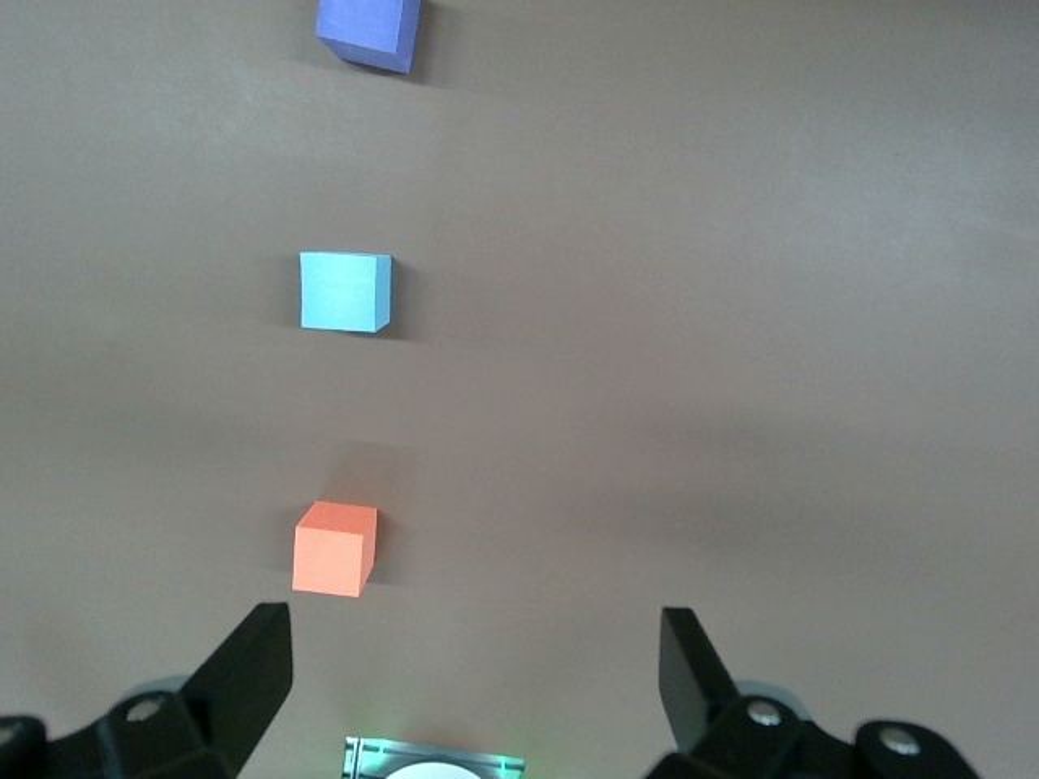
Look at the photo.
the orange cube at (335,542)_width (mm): 70
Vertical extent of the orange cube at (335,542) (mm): 59
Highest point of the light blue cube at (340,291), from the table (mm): 59
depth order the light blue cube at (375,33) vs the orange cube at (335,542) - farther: orange cube
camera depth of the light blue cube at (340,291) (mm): 500
